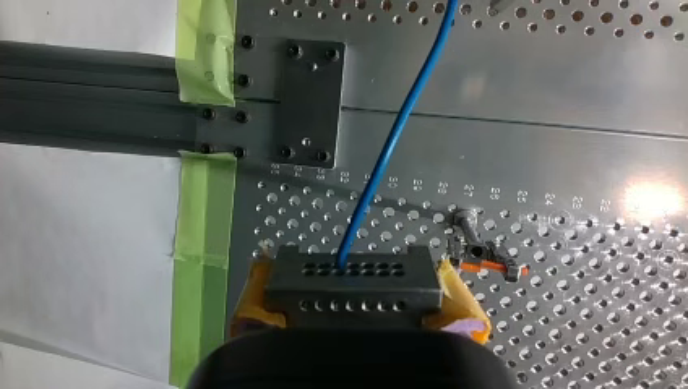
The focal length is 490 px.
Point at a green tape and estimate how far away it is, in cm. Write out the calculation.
Position in the image: (208, 170)
Edges: (175, 268), (228, 272)
Apparent span = sqrt((228 - 175)**2 + (272 - 268)**2) = 53 px
Real span ~ 5.0 cm
Distance = focal length * real span / apparent span = 490 * 5.0 / 53 = 46.2 cm
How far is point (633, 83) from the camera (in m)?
0.356
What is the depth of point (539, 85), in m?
0.367
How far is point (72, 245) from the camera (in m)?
0.457
